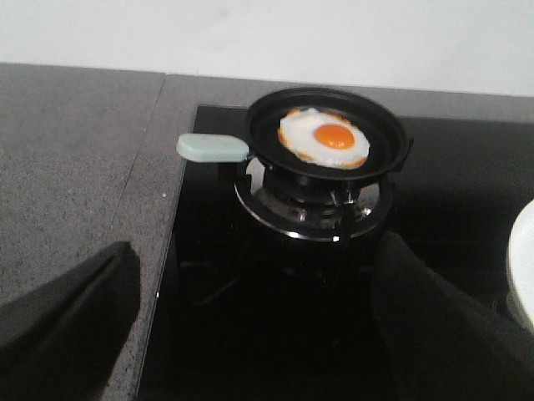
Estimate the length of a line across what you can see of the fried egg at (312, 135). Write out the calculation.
Physical size: about 9.3 cm
Endpoints: (280, 127), (368, 150)
Size in the image = sqrt((368 - 280)^2 + (150 - 127)^2) = 91 px
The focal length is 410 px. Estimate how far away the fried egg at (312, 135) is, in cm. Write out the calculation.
Depth = focal length * physical size / size in the image = 410 * 9.3 / 91 = 41.9 cm
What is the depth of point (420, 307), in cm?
8.9
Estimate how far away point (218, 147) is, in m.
0.332
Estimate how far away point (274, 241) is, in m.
0.400
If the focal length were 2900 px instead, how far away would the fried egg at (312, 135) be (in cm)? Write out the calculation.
Depth = focal length * physical size / size in the image = 2900 * 9.3 / 91 = 296.4 cm
